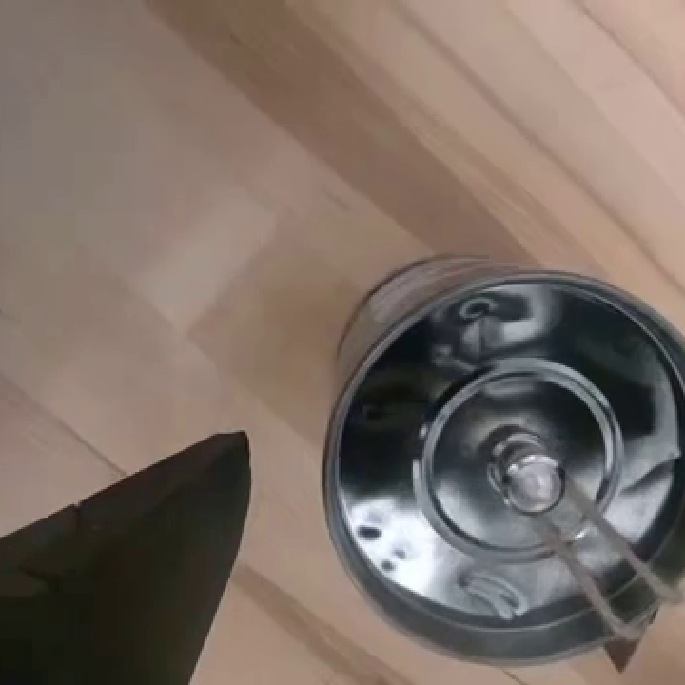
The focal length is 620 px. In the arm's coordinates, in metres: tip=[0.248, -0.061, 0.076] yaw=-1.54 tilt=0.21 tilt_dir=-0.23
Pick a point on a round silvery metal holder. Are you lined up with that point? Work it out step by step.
Round silvery metal holder: pixel (518, 467)
Where the gripper would land: (475, 434)
Gap right in the image ≈ 0.008 m
Gap up in the image ≈ -0.004 m
Image right, in the arm's axes = (cos(yaw), sin(yaw)) = (cos(-1.54), sin(-1.54)) = (0.031, -1.000)
Image up, in the arm's axes = (-sin(yaw), cos(yaw)) = (1.000, 0.031)
Move = gap right * image right + gap up * image up = 0.008 * (0.031, -1.000) + (-0.004) * (1.000, 0.031) = (-0.004, -0.008) m
Target = tip + move = (0.248, -0.061) + (-0.004, -0.008) = (0.244, -0.069) m
Length of the move = sqrt((-0.004)^2 + (-0.008)^2) = 0.009 m
Lined up (within 0.02 m)? 0.009 < 0.02, so yes
